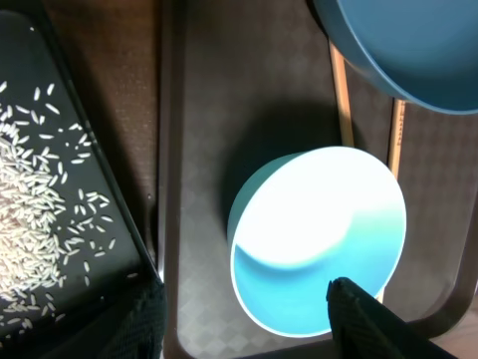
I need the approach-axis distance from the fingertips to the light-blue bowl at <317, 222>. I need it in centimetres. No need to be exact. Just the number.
13
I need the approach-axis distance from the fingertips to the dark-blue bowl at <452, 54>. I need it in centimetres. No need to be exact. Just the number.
18
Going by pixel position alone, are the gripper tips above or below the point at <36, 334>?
Above.
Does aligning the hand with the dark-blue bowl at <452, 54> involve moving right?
Yes.
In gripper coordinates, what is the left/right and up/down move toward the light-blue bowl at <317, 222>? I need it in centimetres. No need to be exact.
right 5 / down 6
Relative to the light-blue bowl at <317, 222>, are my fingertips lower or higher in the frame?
Lower.
